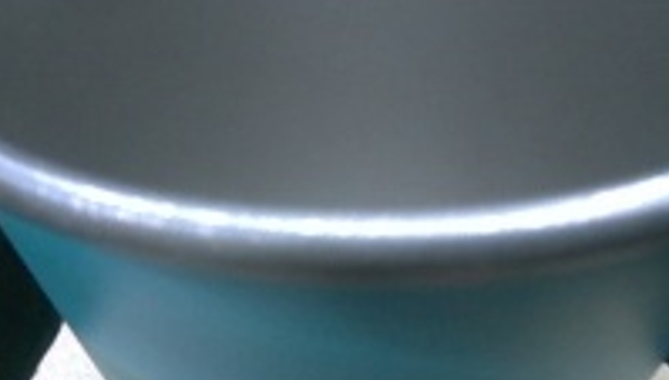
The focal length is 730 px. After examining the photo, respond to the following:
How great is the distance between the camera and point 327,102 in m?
0.10

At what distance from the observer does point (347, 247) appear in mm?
33

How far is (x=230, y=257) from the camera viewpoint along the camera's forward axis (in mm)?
34

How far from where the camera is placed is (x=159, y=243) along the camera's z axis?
1.36 inches

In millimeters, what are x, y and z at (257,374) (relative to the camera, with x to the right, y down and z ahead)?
(-5, 11, 46)

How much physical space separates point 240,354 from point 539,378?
1.9cm

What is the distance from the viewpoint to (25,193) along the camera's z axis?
0.04 m

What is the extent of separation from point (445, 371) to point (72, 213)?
23mm

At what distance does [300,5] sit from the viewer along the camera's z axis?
3.64 inches

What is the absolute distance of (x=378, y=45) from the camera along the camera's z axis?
3.76 inches

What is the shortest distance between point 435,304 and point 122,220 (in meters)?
0.02

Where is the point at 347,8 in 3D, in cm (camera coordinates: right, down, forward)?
(0.2, -2.4, 9.4)

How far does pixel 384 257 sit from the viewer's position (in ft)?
0.11

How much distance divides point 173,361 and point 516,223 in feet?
0.08

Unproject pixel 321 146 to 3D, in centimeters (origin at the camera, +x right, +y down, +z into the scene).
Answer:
(-0.2, -0.6, 10.1)

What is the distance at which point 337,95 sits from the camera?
0.323 feet
